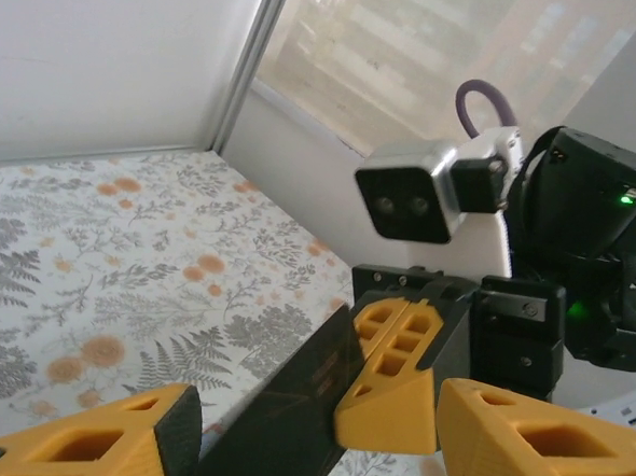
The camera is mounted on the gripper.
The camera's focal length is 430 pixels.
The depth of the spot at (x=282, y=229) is 79.7cm.
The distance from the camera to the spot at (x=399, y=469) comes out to 49.3cm.
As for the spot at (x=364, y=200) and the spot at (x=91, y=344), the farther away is the spot at (x=91, y=344).
